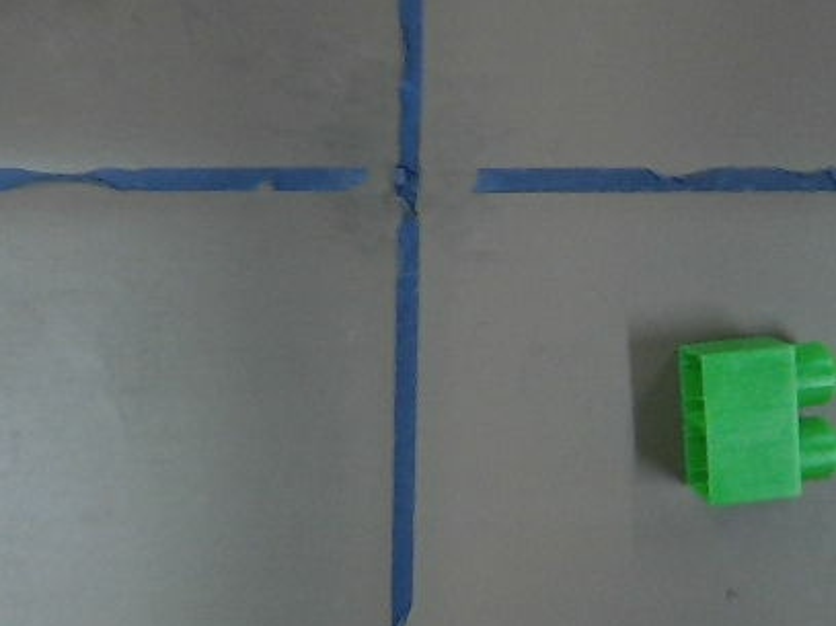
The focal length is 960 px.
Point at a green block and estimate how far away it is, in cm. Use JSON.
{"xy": [744, 388], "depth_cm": 38.8}
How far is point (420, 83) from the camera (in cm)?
38.7
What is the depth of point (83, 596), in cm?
41.9
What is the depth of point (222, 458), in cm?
40.8
